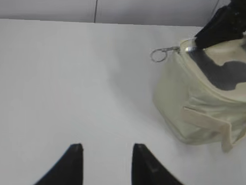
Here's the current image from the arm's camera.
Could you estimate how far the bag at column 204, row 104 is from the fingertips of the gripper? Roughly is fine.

11 in.

